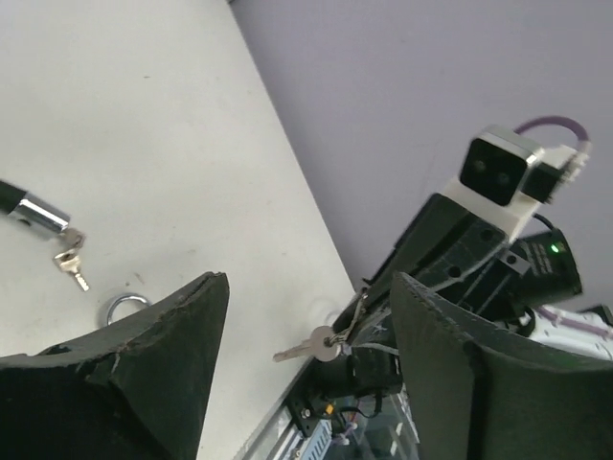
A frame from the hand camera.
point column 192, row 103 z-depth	58.1 centimeters
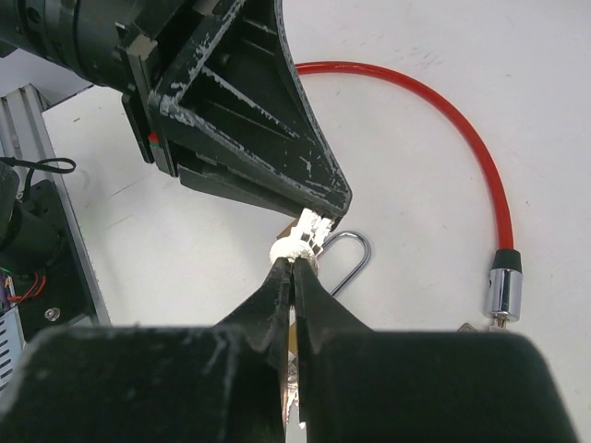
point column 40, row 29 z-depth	15.2 centimeters
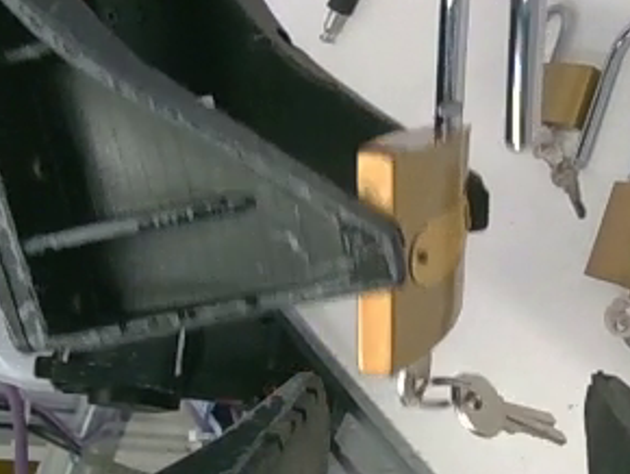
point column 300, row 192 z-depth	18.0 centimeters
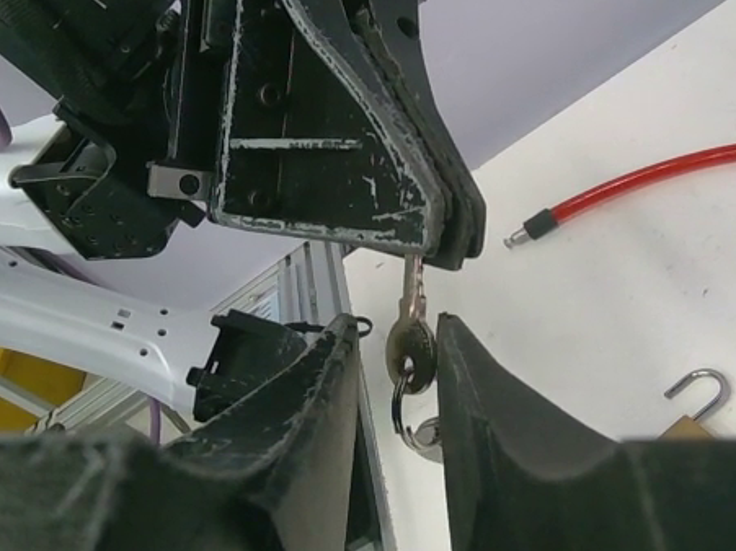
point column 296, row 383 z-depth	10.1 centimeters
